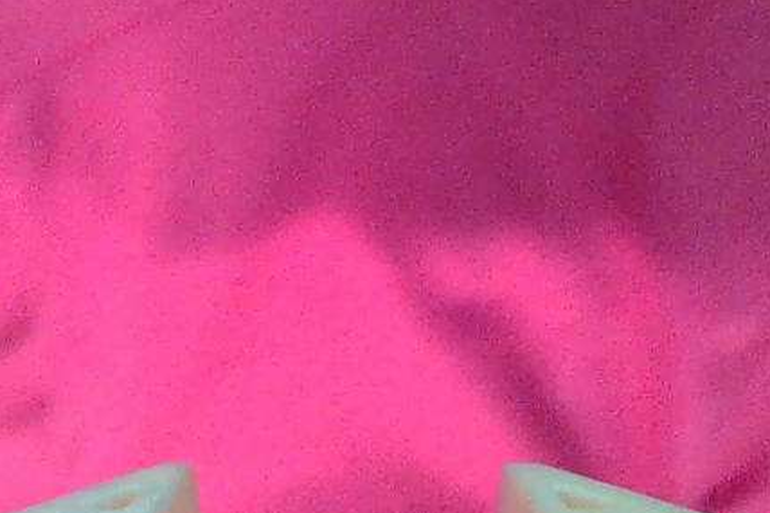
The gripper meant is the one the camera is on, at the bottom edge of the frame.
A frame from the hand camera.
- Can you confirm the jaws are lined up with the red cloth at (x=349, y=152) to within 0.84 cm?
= no
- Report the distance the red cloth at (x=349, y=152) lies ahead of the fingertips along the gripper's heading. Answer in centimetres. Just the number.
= 8.2
